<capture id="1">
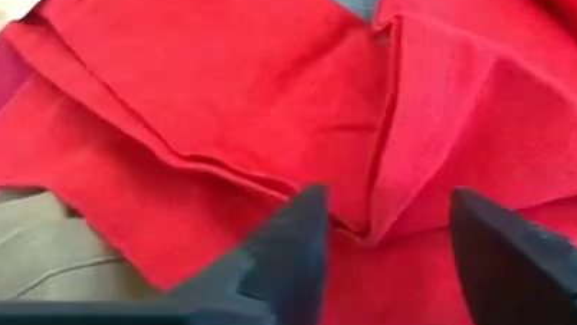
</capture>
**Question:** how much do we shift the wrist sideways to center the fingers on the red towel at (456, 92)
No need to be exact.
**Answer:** 2 centimetres to the right

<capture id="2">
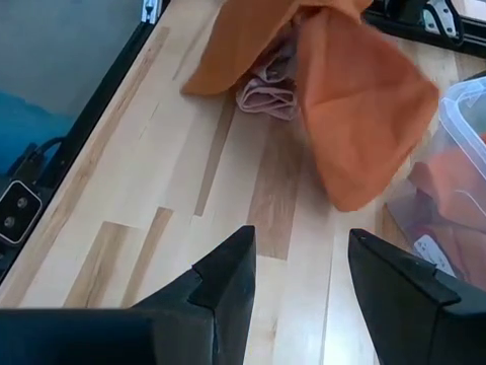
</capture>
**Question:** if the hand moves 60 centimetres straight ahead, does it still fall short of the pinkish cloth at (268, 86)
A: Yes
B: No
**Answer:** B

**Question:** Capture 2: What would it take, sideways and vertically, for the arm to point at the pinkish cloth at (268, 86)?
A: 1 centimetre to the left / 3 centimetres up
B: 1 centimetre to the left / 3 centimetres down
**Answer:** A

